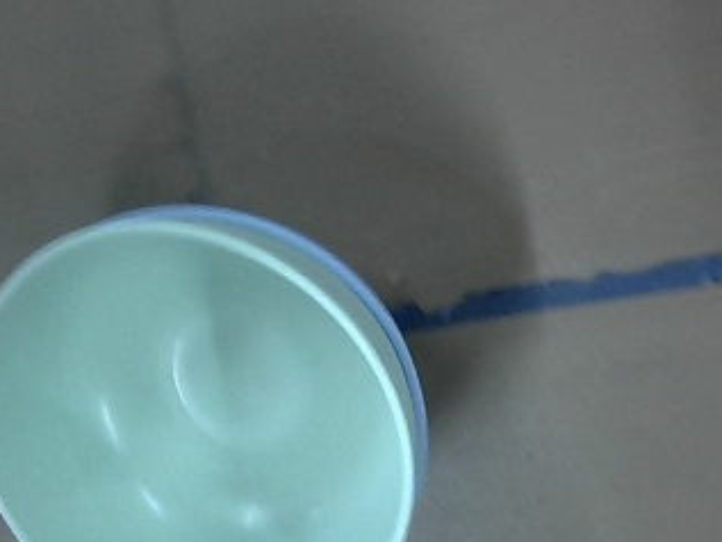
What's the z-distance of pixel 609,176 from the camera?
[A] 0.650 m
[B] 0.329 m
[B] 0.329 m
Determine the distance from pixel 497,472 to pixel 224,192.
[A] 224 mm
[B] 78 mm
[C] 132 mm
[C] 132 mm
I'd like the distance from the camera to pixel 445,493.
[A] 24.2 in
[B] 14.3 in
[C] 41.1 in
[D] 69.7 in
[B] 14.3 in
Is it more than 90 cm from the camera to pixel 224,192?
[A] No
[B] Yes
[A] No
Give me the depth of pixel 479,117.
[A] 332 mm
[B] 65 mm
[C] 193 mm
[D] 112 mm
[A] 332 mm
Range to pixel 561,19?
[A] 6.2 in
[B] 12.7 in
[B] 12.7 in
